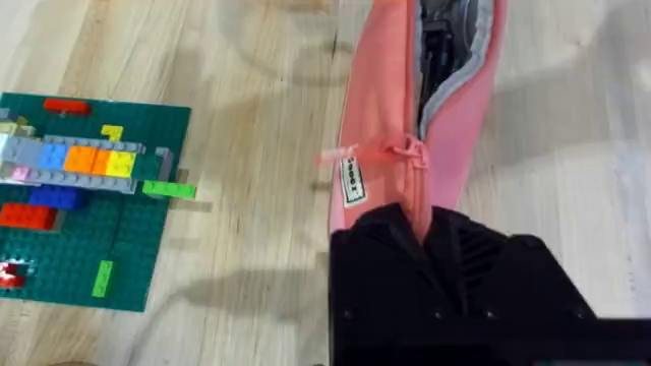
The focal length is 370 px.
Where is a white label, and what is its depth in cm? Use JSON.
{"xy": [356, 197], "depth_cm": 21.1}
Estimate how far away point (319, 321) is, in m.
0.257
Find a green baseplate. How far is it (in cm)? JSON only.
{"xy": [112, 232], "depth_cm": 27.3}
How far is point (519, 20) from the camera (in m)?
0.329
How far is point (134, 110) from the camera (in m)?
0.304
